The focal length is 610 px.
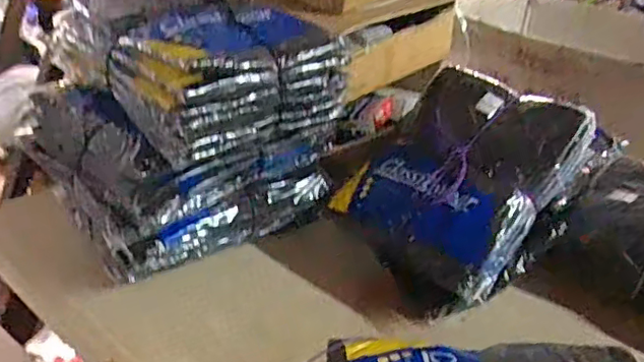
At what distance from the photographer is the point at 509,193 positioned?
67.4 centimetres

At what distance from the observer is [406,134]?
2.602 feet

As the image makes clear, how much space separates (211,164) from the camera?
0.636m

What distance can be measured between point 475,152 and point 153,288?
1.311 feet

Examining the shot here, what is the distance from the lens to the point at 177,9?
67.5 centimetres

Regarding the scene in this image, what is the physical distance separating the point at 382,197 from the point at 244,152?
177 millimetres

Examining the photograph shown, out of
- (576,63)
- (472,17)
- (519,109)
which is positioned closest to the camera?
(519,109)

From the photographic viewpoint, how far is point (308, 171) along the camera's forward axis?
79.5 centimetres

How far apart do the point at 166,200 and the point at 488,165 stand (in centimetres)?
35.8

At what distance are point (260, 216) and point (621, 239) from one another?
443 mm

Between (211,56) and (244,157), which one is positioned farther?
(244,157)

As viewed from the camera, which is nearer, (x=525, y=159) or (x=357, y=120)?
(x=525, y=159)

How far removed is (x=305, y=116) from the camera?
0.688 meters

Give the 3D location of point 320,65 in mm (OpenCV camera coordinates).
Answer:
(-1, -122, 648)

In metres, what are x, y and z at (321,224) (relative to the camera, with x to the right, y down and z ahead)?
(0.000, 0.054, 0.762)

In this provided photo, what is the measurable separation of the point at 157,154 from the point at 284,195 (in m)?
0.207

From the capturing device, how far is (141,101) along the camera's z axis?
0.617 meters

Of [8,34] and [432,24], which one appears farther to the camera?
[8,34]

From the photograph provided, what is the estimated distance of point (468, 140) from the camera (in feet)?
2.414

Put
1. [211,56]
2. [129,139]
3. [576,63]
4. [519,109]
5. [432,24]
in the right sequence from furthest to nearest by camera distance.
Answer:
[576,63] > [432,24] > [519,109] > [129,139] > [211,56]

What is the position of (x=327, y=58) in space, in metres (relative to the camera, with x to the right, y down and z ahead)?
(0.006, -0.130, 0.650)

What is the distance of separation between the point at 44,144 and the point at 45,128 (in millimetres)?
18

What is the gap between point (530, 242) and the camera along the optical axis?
0.730 m
